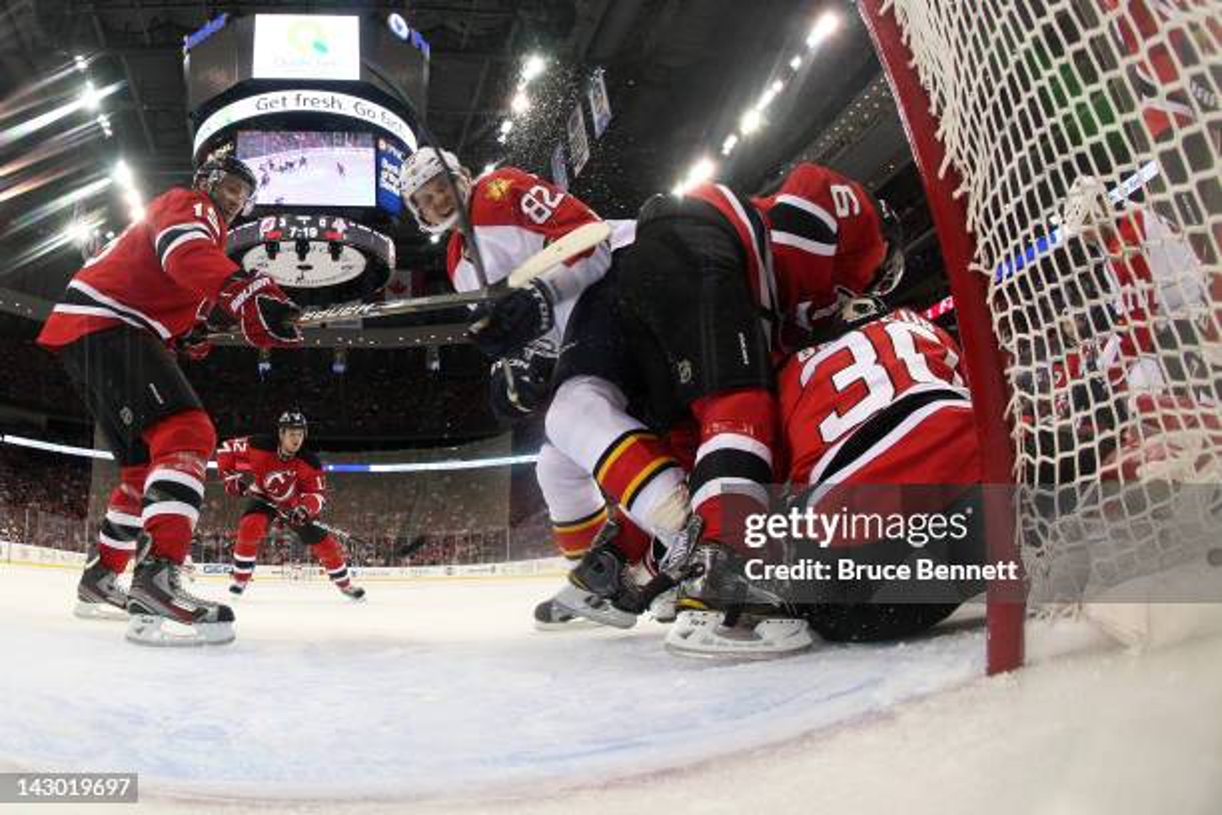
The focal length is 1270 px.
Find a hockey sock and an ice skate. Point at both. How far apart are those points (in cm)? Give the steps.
Hockey sock: pixel (733, 460), depth ≈ 274.3 cm
Ice skate: pixel (731, 614), depth ≈ 267.4 cm
Gap across the image ≈ 32.0 cm
Depth gap = 274.3 − 267.4 = 6.9 cm
Straight-line distance = √(gap across the image² + depth gap²) = √(32.0² + 6.9²) = 32.7 cm
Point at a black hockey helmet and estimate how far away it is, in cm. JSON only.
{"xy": [893, 250], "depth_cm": 350.5}
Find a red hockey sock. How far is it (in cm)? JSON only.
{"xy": [176, 480], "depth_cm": 388.6}
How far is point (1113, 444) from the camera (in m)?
2.05
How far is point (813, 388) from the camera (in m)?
2.88
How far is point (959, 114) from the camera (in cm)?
222.5
